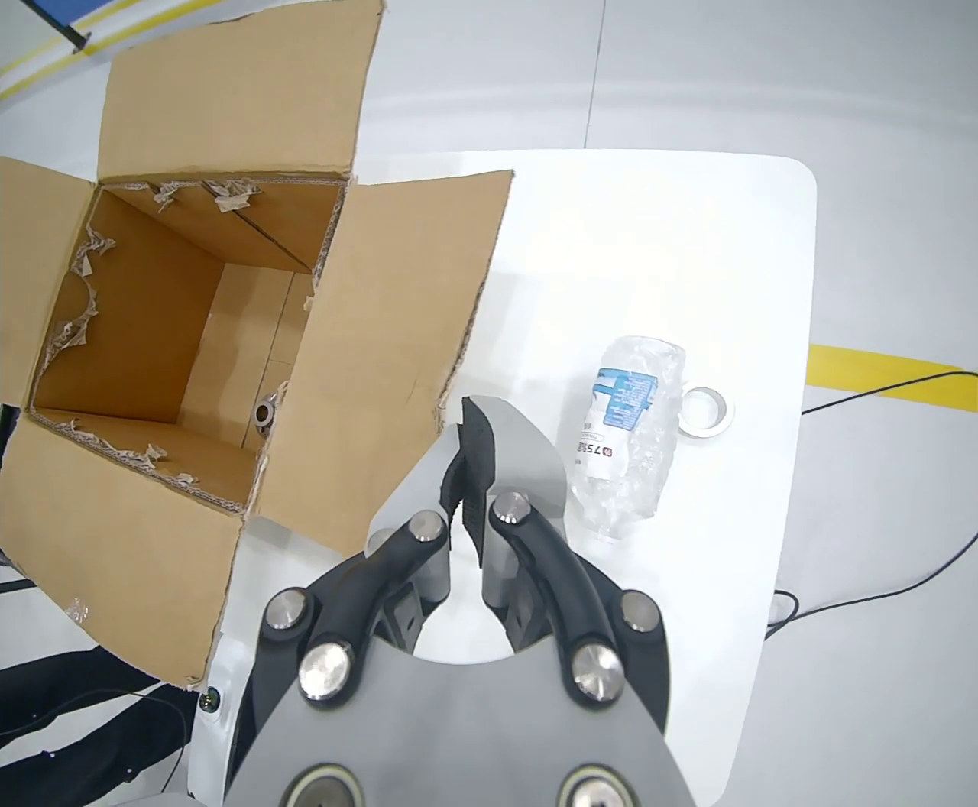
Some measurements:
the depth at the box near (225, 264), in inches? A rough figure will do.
19 inches
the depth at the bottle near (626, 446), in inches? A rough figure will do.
11 inches
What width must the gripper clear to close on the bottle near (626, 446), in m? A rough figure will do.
0.07 metres
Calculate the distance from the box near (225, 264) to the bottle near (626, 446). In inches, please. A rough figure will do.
21 inches
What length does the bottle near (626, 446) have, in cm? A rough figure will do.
16 centimetres
